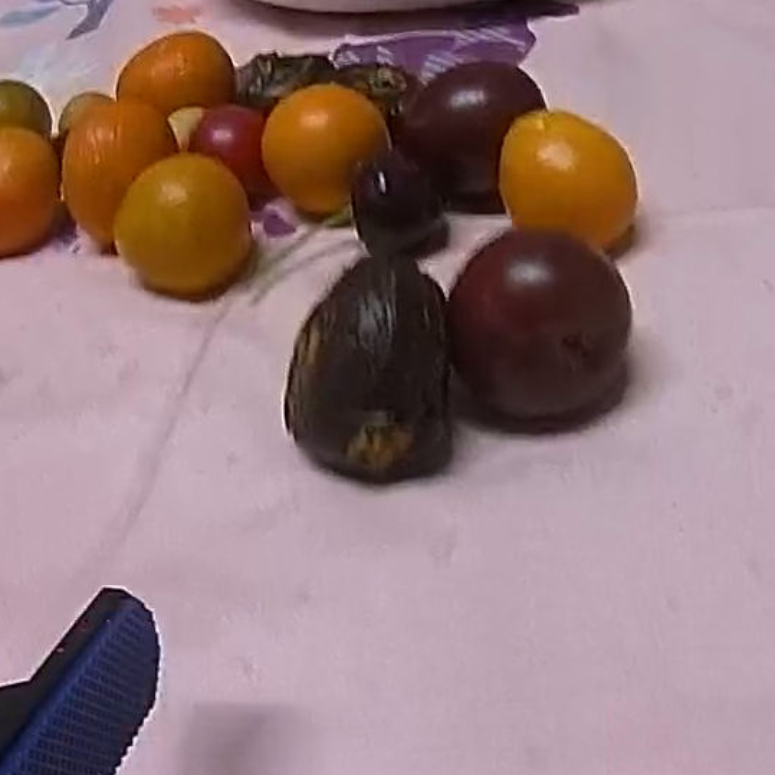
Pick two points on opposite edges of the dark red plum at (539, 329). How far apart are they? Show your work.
Real size ≈ 3.7 cm
Endpoints: (447, 329), (631, 329)
Size in pixels = 631 − 447 = 184 px
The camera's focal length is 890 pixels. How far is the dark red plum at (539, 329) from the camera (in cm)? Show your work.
Distance = focal length × real size ÷ size in pixels = 890 × 3.7 ÷ 184 = 17.9 cm
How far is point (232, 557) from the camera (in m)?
0.161
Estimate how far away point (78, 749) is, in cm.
8.3
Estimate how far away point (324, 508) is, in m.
0.170
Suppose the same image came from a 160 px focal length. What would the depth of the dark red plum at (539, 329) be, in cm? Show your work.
Distance = focal length × real size ÷ size in pixels = 160 × 3.7 ÷ 184 = 3.2 cm
